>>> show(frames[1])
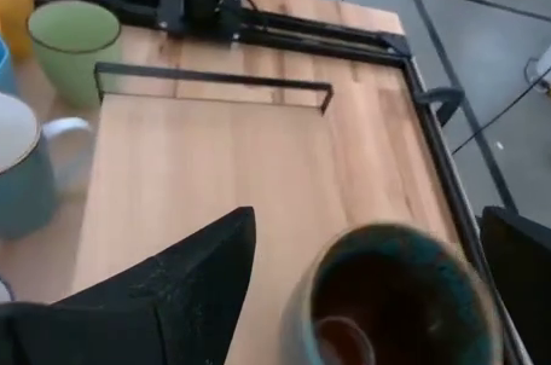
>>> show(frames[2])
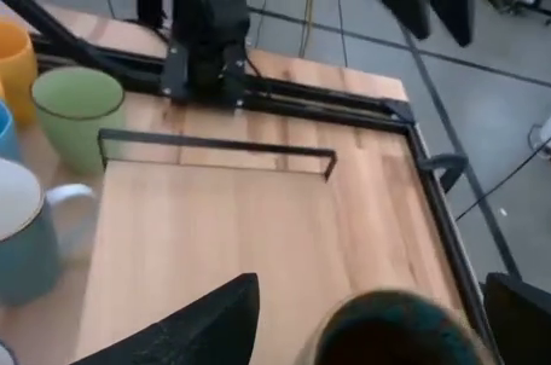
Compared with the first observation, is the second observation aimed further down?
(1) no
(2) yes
1
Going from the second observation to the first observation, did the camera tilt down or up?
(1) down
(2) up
1
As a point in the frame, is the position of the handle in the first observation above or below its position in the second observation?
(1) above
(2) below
1
